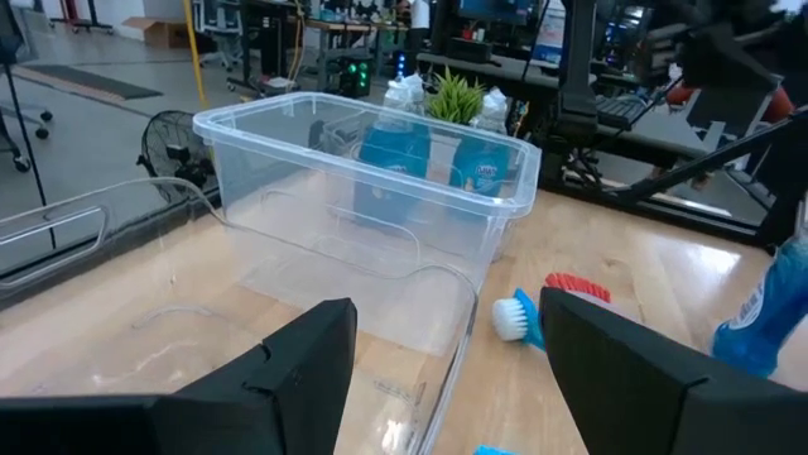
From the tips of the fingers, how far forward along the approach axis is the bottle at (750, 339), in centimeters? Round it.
21 cm
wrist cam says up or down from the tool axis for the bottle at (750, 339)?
down
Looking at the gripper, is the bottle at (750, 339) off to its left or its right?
right
